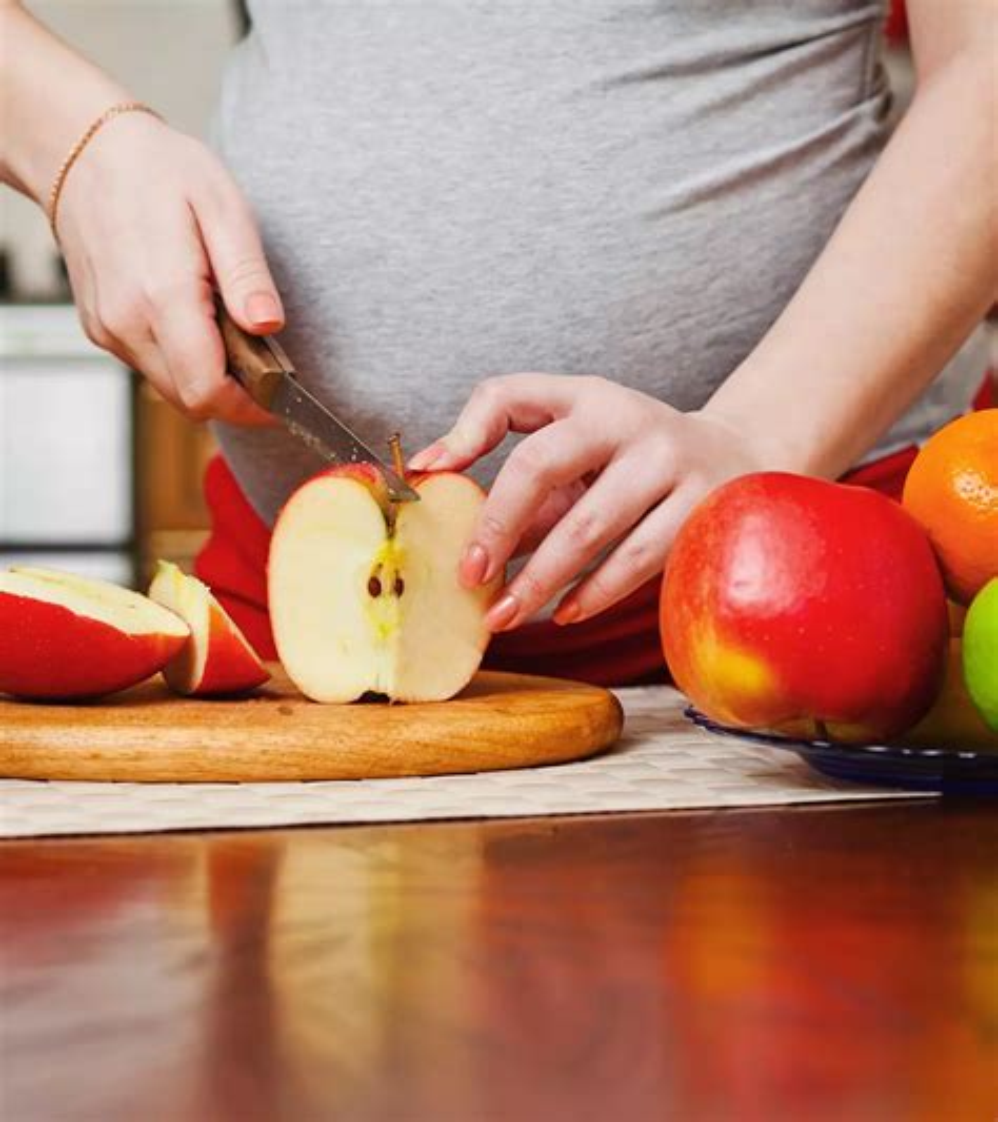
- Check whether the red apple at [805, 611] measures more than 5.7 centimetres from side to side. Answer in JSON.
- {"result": true}
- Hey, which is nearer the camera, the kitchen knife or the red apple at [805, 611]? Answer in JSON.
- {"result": "red apple"}
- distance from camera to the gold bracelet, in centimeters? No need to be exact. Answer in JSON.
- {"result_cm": 105}
